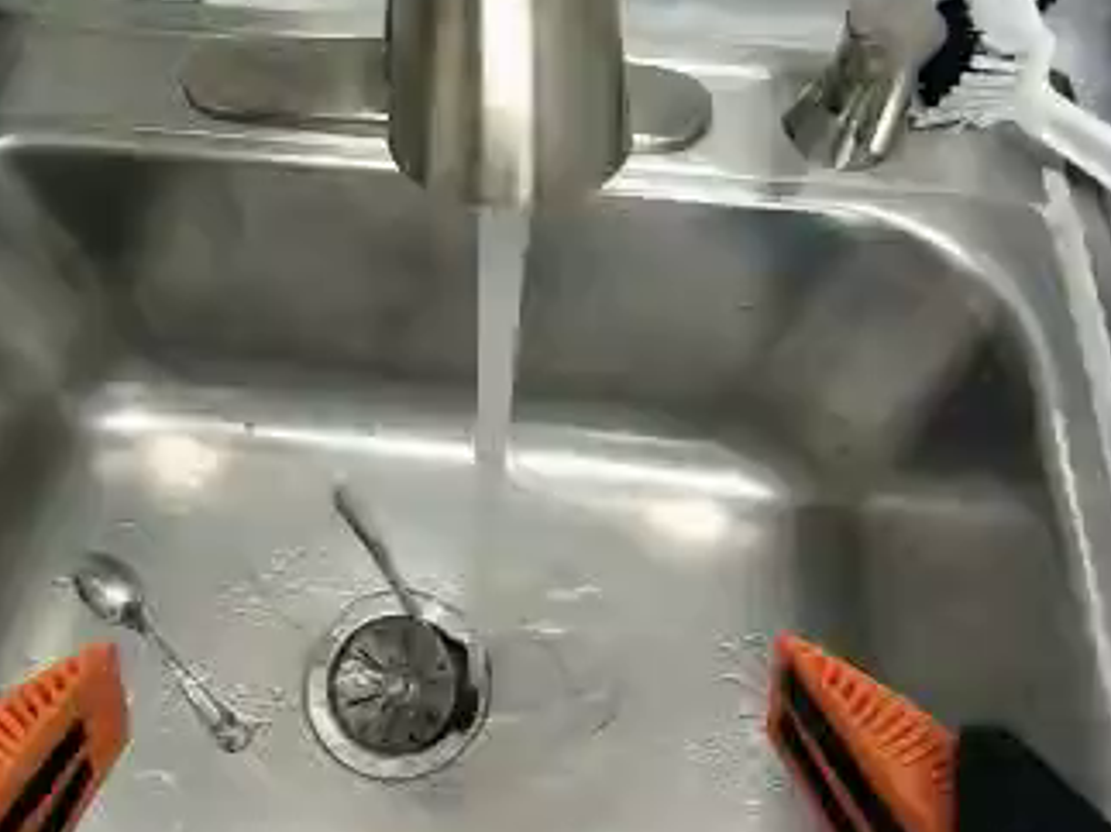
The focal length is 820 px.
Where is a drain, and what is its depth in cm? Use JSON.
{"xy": [397, 685], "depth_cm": 50.6}
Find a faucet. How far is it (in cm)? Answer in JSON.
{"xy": [503, 91], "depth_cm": 16.1}
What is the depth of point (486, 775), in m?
0.482
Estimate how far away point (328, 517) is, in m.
0.542
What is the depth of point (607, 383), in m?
0.497
